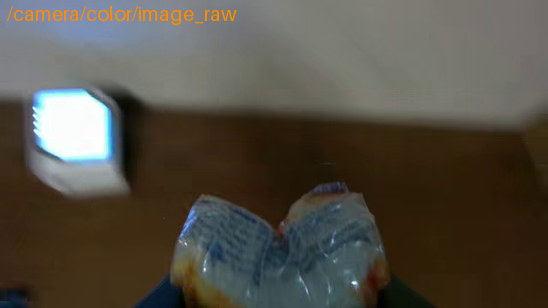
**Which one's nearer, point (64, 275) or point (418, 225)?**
point (64, 275)

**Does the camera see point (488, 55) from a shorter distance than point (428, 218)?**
yes

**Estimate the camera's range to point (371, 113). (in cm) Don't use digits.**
fifty-two centimetres

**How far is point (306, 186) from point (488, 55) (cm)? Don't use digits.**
thirty-two centimetres

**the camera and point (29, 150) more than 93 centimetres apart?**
no

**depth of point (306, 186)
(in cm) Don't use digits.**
forty-four centimetres

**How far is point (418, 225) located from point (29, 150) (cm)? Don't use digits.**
sixty-one centimetres

